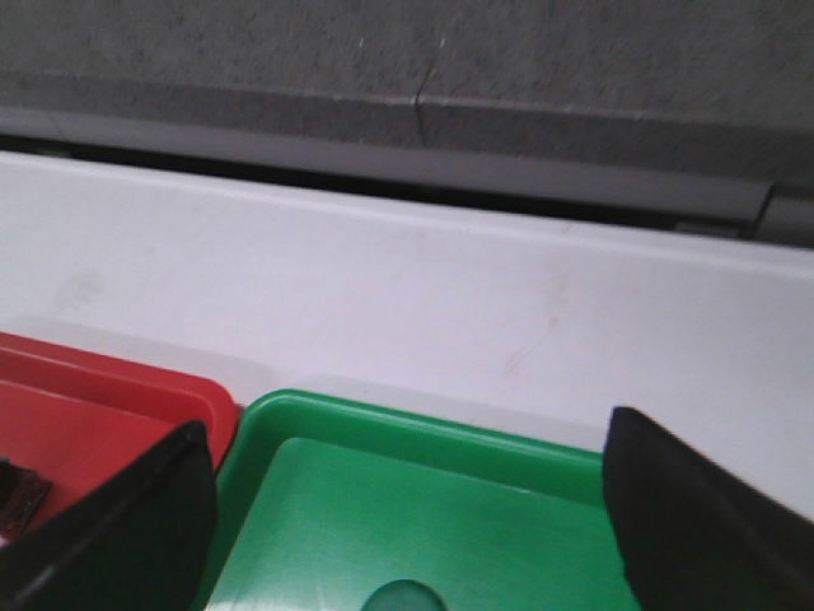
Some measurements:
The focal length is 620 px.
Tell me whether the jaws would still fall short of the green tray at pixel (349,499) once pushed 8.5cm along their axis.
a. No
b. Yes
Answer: b.
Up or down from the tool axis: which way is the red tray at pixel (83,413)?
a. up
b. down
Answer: b.
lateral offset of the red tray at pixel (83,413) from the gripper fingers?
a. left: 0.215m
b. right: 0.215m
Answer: a.
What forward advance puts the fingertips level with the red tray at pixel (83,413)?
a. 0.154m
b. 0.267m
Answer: b.
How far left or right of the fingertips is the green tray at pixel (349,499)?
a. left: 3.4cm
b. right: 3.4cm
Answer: a.
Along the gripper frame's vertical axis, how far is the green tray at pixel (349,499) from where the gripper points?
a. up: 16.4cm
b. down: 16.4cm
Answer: b.
